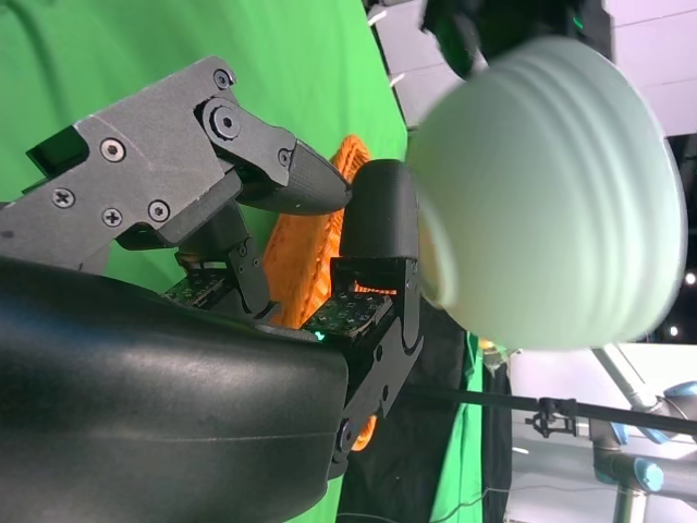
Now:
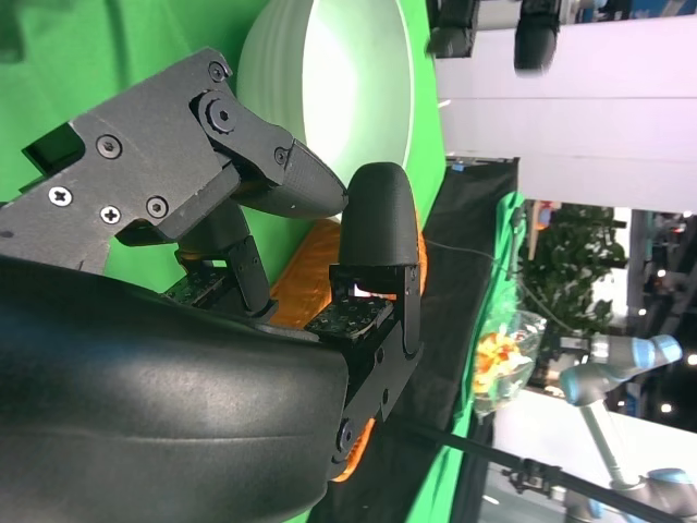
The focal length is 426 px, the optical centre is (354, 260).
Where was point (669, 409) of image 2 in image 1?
[676, 332]
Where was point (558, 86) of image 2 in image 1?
hidden
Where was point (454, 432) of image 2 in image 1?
[469, 388]
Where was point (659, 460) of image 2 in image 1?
[672, 378]
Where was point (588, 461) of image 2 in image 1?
[606, 394]
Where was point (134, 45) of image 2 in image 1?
[57, 53]
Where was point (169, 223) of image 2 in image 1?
on the gripper
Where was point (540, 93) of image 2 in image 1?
hidden
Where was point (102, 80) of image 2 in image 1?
[32, 92]
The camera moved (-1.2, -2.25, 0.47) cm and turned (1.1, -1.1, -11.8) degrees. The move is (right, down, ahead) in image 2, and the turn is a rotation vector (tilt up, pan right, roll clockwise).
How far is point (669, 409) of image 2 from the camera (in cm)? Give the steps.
Match in image 1: (676, 332)
Lens distortion: small
Without the rotation = (676, 332) rotated by (-1.1, 1.1, 11.8) degrees = (668, 408)
Parallax in x = 668 − 669 = -1 px, too small to triangulate
Estimated depth ≈ 520.2 cm
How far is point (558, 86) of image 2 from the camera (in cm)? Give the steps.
Match in image 1: hidden, so can't triangulate
Estimated depth ≈ 224.3 cm
